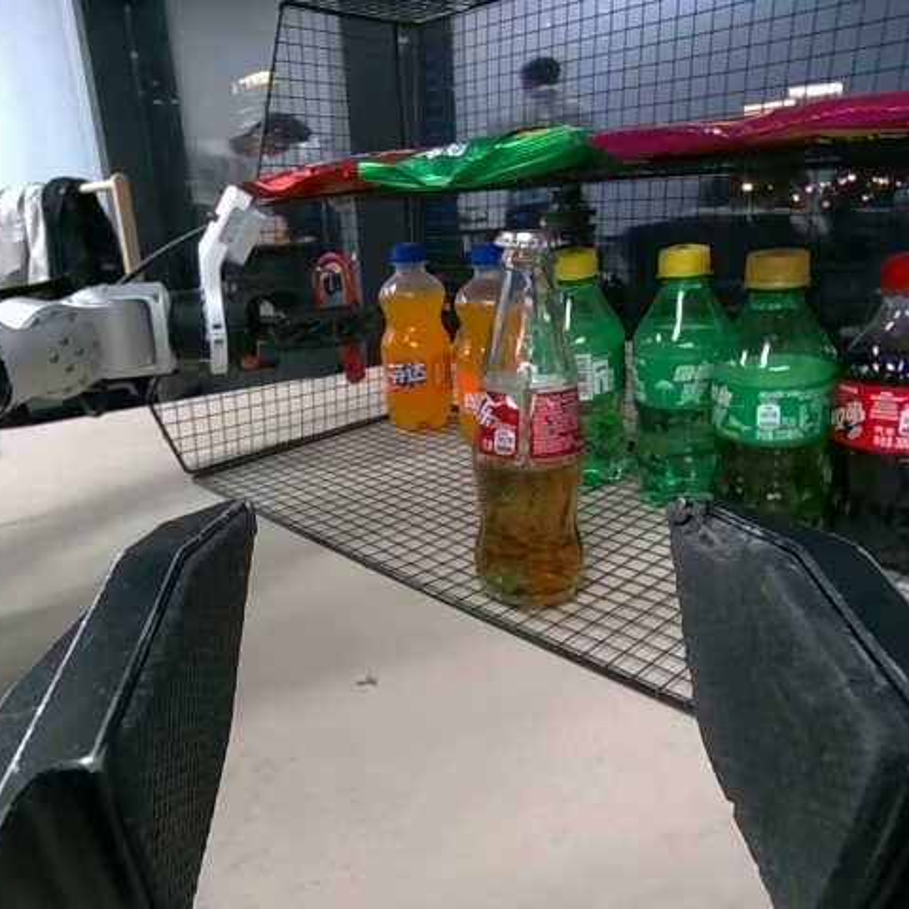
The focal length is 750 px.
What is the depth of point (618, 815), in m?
0.246
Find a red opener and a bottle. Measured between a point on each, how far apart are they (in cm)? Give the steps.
Red opener: pixel (330, 264), depth ~ 60.0 cm
Bottle: pixel (529, 455), depth ~ 34.9 cm
Difference in the image plane ~ 19.0 cm
Depth difference = 60.0 - 34.9 = 25.1 cm
Total distance = sqrt(difference in the image plane**2 + depth difference**2) = sqrt(19.0**2 + 25.1**2) = 31.5 cm
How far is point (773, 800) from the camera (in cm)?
7.3
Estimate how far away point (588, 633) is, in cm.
35.0
